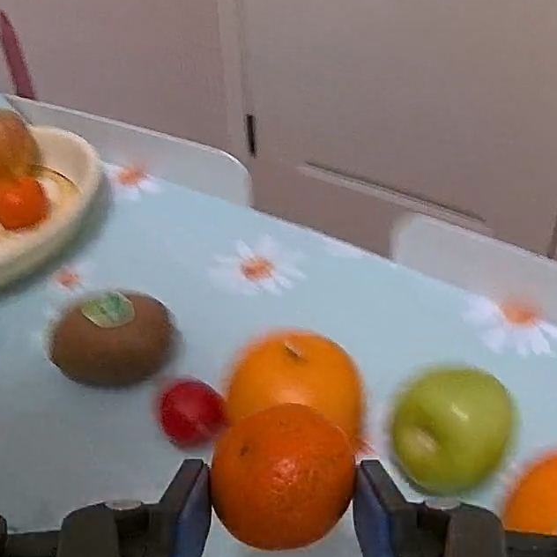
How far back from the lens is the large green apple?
25.0 centimetres
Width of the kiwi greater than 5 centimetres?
yes
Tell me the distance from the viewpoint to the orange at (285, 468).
13.1 centimetres
